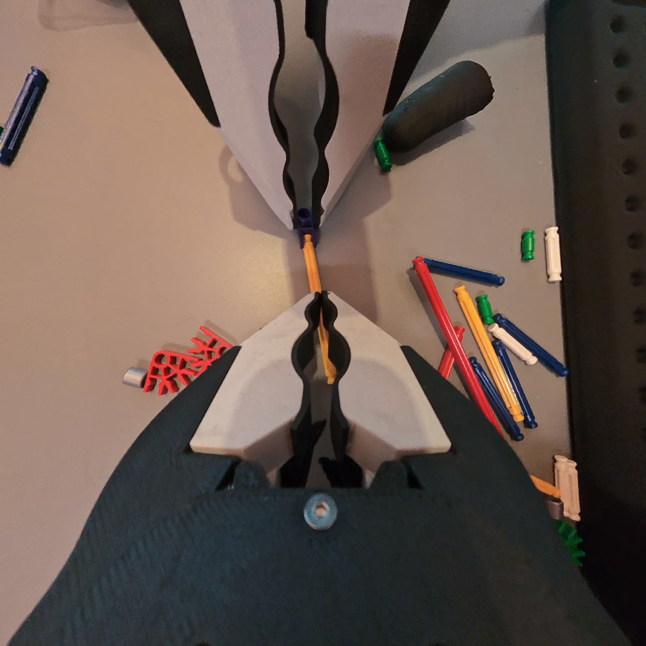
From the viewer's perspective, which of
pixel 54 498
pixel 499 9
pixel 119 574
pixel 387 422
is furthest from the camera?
pixel 499 9

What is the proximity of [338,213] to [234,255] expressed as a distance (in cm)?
6.6

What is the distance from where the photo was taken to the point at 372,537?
0.046 m

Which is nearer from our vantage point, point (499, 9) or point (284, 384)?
point (284, 384)

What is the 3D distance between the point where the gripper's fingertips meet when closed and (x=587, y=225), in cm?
16.1

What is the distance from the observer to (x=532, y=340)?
16.3 cm

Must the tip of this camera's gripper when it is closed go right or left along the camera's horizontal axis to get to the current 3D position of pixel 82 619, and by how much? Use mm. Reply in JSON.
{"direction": "left", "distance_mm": 34}

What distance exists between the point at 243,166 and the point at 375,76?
0.058m

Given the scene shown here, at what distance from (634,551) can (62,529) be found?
306mm

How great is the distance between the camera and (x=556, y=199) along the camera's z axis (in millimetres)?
173

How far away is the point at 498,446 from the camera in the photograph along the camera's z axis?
64mm

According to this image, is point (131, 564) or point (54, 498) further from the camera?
point (54, 498)

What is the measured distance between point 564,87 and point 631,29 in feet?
0.144

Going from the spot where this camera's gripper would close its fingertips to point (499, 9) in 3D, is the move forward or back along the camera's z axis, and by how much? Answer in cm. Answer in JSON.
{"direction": "forward", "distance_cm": 2.5}

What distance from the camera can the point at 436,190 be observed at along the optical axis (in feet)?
0.552

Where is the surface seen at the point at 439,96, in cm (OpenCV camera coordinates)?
(6.3, -12.2, 14.6)

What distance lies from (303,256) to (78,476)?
0.557ft

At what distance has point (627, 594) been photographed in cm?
14.8

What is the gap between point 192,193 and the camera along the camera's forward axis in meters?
0.156

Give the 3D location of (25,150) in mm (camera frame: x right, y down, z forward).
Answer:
(-164, -95, 150)

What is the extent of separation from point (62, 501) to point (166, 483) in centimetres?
14.8

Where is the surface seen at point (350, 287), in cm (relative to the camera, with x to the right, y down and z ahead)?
(1.6, -2.1, 16.1)

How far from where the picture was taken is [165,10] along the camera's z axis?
72 millimetres

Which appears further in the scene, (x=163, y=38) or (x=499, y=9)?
(x=499, y=9)

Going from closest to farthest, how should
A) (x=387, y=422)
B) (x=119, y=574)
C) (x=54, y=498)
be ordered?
1. (x=119, y=574)
2. (x=387, y=422)
3. (x=54, y=498)

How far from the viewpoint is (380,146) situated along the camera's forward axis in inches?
6.30

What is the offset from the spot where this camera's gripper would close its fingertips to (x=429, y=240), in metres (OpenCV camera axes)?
(0.065, -0.035, 0.015)
